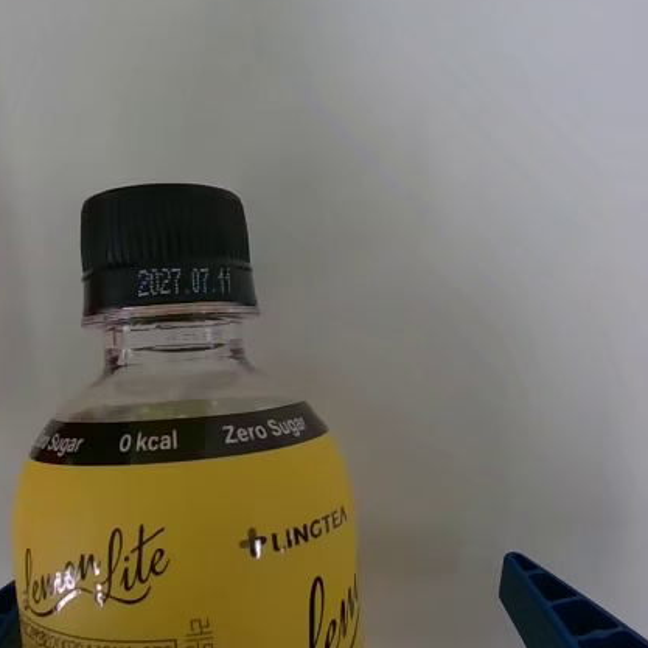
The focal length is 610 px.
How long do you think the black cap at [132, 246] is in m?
0.031
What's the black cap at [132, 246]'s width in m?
0.020
